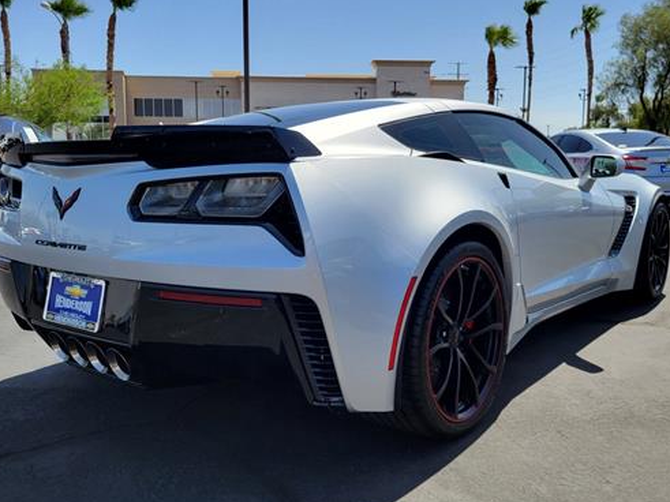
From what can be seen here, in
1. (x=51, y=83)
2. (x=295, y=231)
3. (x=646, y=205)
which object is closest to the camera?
(x=295, y=231)

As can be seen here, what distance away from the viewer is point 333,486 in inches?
89.7

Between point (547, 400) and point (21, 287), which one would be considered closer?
point (21, 287)

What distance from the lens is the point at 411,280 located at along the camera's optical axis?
2.24m

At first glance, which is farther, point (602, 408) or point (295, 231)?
point (602, 408)

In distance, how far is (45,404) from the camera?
9.88 ft

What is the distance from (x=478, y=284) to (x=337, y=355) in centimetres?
89

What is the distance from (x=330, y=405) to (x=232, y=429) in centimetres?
73

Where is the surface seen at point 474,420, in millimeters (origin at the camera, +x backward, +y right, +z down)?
(-2681, 553, 676)

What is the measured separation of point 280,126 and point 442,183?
0.65 meters

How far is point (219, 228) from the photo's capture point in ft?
6.88

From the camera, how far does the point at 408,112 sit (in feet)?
9.31

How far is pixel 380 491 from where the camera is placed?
2.25 metres

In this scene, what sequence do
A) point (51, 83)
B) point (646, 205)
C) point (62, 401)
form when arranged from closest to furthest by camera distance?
1. point (62, 401)
2. point (646, 205)
3. point (51, 83)

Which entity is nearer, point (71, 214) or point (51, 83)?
point (71, 214)

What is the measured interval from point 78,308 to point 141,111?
64.8m

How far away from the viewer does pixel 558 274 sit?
3.51 m

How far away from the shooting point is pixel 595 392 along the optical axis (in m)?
3.20

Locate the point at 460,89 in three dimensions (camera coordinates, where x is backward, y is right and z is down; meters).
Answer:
(-67.03, 12.43, -16.02)

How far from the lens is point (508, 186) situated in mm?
3011

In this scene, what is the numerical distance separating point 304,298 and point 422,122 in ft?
3.79

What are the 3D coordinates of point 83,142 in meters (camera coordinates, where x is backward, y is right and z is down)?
(-2.47, -0.93, -0.40)

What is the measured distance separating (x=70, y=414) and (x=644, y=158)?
9.72 meters
